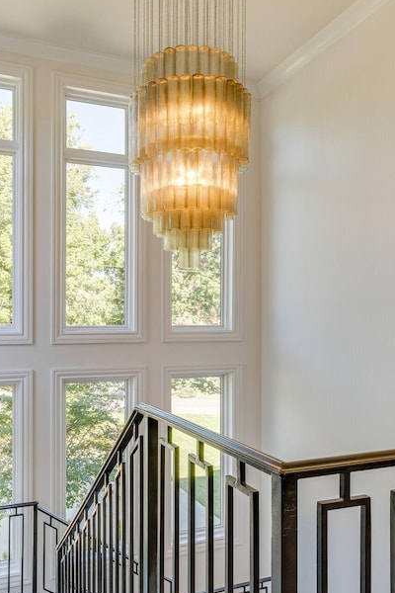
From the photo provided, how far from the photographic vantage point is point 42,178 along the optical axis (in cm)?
448

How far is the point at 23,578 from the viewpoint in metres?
4.19

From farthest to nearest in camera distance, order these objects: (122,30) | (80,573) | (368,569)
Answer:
1. (122,30)
2. (80,573)
3. (368,569)

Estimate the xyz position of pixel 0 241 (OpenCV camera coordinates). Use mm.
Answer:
(-1760, -487, 4371)

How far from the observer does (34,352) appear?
435 centimetres

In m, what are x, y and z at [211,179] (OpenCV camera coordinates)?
(0.07, -0.58, 2.55)

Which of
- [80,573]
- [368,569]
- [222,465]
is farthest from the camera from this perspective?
[222,465]

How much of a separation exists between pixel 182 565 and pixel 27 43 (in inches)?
200

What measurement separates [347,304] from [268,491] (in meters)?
2.21

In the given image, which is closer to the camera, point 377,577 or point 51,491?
point 377,577

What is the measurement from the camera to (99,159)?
4.77 m

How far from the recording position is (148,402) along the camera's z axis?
4.83 metres

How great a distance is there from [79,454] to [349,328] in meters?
2.65

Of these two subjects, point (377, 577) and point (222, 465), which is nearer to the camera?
point (377, 577)

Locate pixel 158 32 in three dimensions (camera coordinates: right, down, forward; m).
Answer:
(-0.31, -2.06, 4.01)

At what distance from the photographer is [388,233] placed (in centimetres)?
369

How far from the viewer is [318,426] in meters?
4.32

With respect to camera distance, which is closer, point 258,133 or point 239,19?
point 239,19

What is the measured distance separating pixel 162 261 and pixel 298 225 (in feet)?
4.35

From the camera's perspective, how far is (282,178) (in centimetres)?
495

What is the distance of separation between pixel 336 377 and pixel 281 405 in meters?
0.86

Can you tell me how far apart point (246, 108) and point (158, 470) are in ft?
6.22

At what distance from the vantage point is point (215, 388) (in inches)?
204
